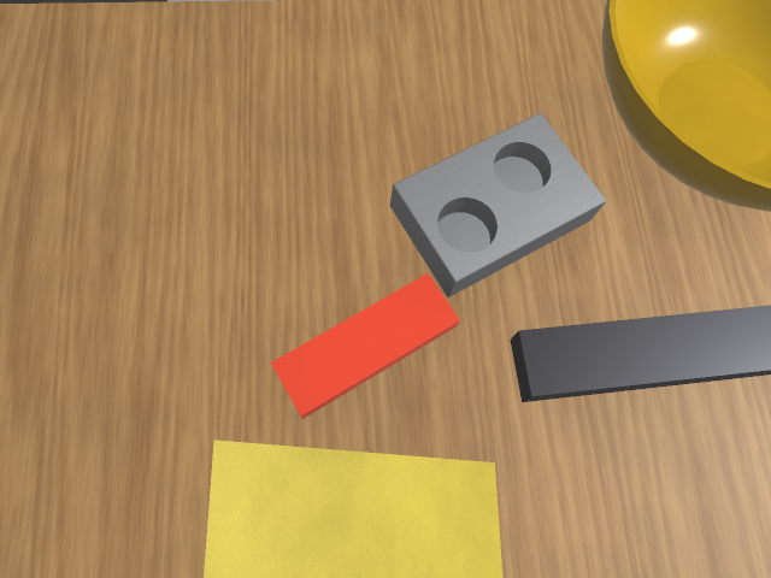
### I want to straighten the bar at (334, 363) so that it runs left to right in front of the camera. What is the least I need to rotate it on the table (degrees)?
32

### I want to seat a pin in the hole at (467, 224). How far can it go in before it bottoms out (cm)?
1.7

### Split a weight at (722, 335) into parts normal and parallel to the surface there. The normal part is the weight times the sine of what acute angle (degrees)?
90

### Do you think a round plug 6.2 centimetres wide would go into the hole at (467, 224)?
nope

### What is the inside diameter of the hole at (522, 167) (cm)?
3.0

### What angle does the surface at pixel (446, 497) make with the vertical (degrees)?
44

